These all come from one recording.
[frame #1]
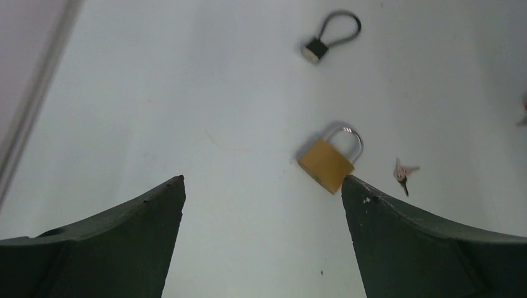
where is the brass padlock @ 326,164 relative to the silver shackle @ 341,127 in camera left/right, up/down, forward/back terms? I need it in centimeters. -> left: 3.2, down: 5.6, back: 4.1
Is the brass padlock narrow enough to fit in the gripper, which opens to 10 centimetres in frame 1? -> yes
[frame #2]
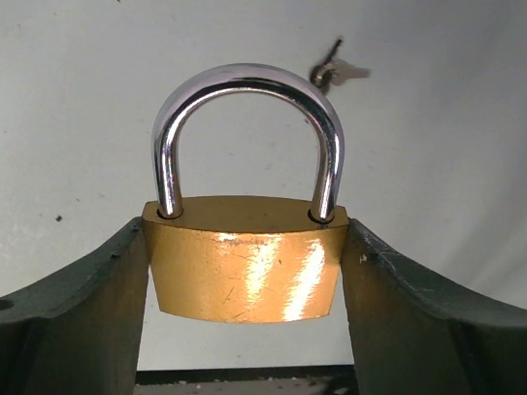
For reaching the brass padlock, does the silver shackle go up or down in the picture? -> down
